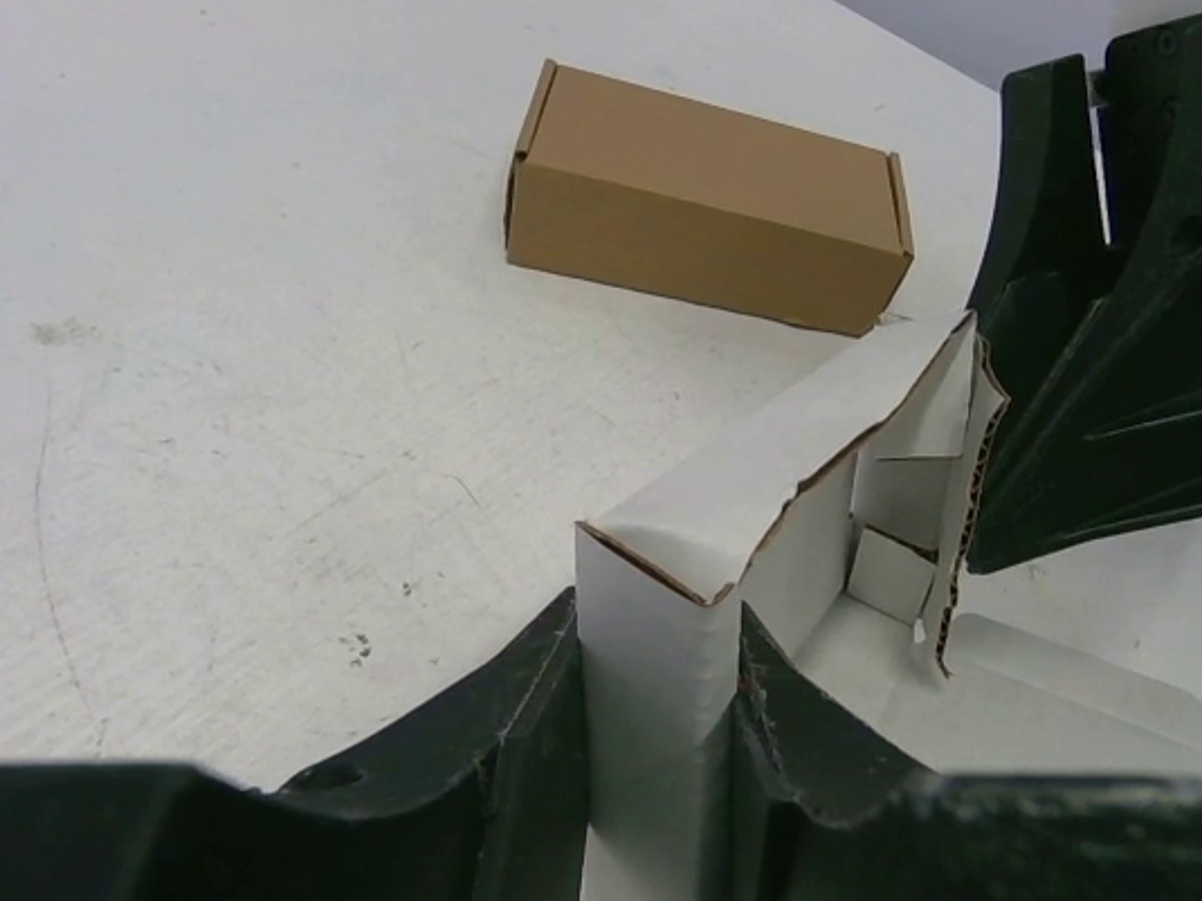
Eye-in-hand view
- How long does the brown cardboard box measure from end to end?
A) 17.8 cm
B) 9.4 cm
- A
- What is the distance between the camera and the brown cardboard box?
A) 37.8 cm
B) 66.3 cm
- A
